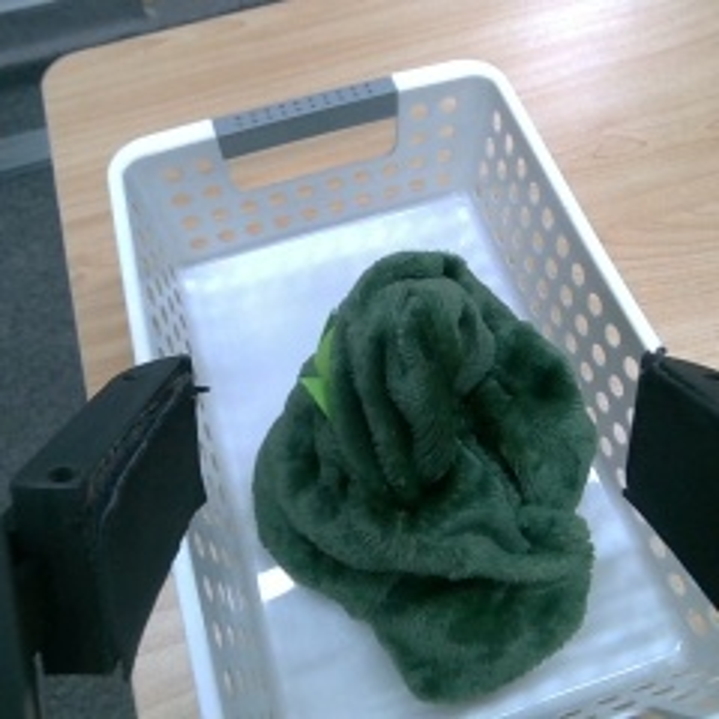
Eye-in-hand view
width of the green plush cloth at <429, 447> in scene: 13 centimeters.
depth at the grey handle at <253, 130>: 27 centimeters.
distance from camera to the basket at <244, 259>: 33 centimeters.
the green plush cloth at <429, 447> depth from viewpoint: 20 centimeters.
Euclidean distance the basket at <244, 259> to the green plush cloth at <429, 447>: 17 centimeters.
